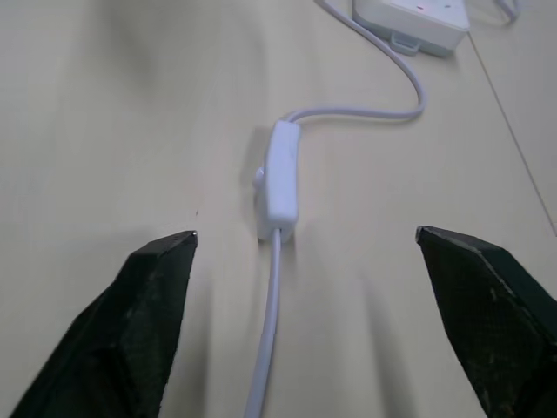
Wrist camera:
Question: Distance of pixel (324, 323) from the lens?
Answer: 15.4 centimeters.

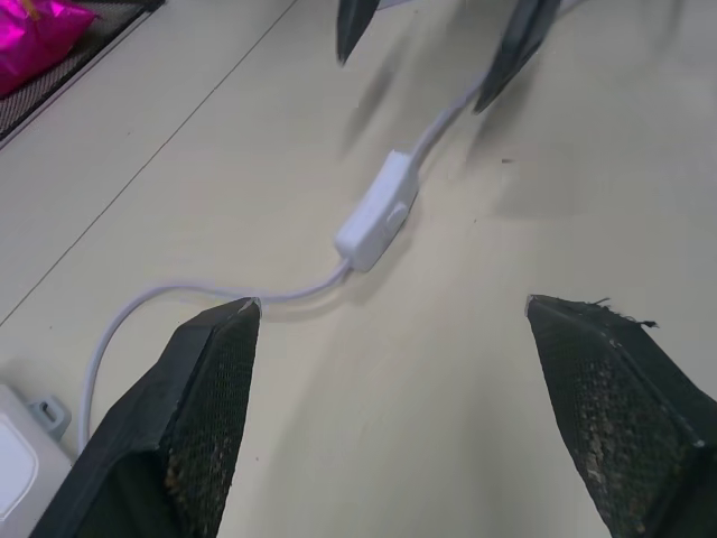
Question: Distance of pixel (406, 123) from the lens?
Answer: 26.4 centimeters.

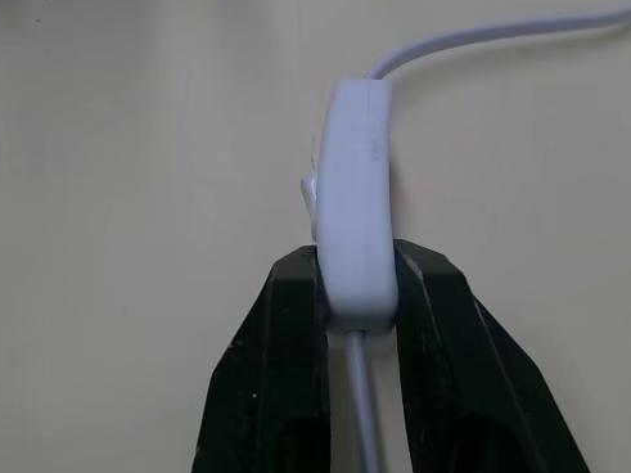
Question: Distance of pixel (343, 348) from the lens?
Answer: 8.9 centimeters.

